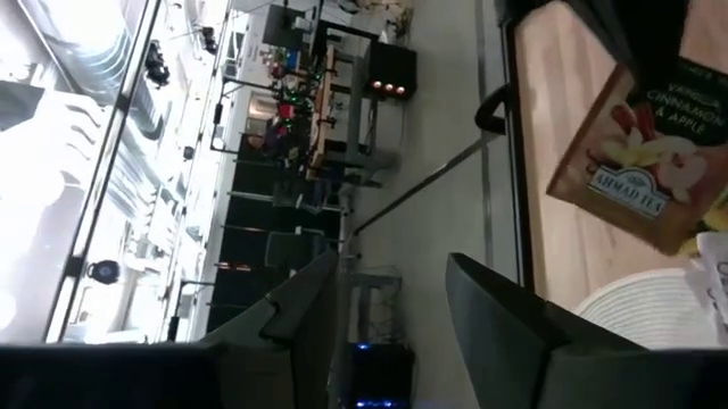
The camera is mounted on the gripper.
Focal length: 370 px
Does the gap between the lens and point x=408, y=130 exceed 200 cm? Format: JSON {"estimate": true}
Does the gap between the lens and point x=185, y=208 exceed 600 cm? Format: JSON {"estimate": false}
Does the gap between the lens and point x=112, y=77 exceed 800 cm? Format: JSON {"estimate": false}
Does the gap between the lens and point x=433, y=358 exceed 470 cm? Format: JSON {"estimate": false}
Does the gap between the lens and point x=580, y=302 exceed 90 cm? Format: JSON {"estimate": false}
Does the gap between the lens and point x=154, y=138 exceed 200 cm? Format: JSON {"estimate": true}
